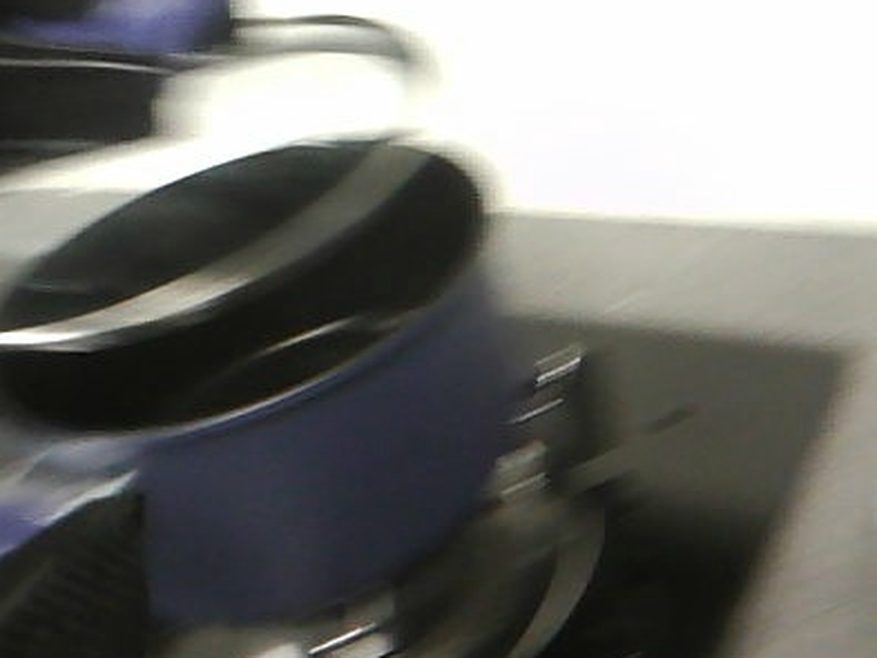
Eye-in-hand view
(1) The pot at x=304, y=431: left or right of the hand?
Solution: Left.
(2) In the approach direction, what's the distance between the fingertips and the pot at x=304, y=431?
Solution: 0.161 m.
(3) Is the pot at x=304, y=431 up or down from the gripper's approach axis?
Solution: Down.
